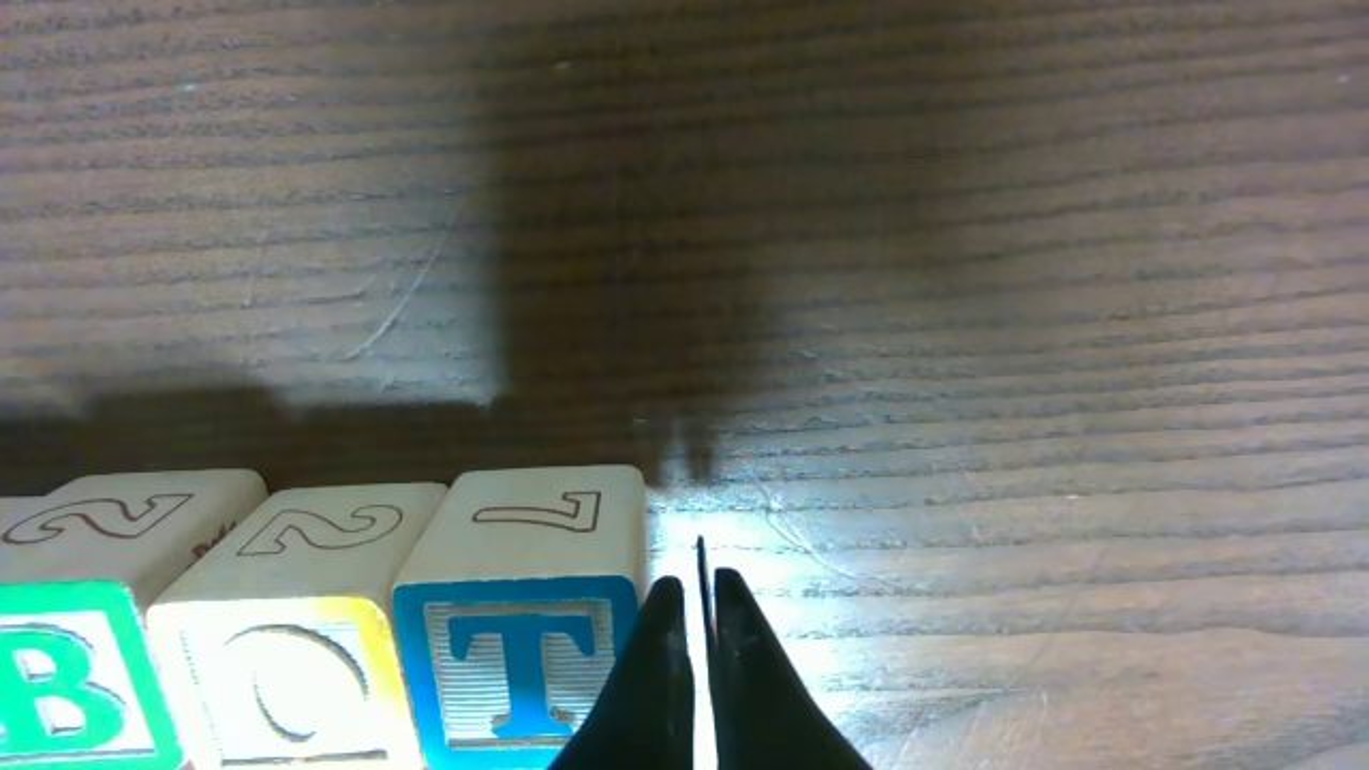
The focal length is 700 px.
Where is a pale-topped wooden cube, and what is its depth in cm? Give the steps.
Pixel: (268, 627)
Opposite edges: (150, 628), (390, 625)
Apparent size = √((390 − 150)² + (628 − 625)²) = 240 px
Physical size ≈ 2.9 cm
Distance from the camera = focal length × physical size / apparent size = 700 × 2.9 / 240 = 8.5 cm
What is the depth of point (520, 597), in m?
0.082
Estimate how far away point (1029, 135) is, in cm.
9.6
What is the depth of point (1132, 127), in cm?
9.6
